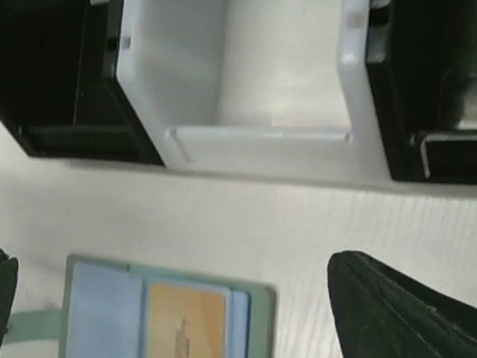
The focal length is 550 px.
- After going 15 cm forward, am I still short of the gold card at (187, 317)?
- no
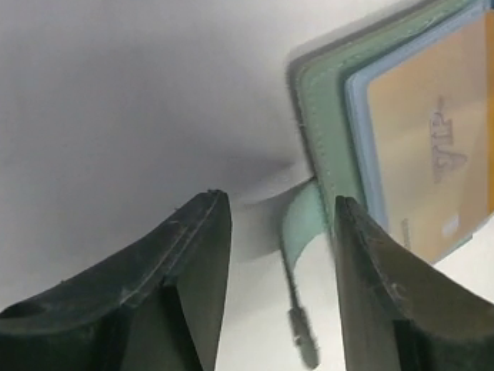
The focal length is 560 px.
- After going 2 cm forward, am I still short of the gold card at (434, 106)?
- yes
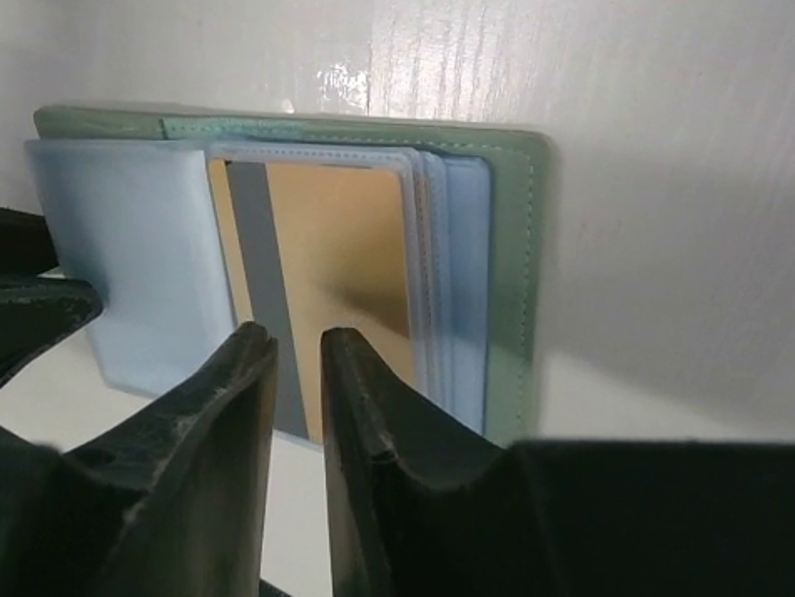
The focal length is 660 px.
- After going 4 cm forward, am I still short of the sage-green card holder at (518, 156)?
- no
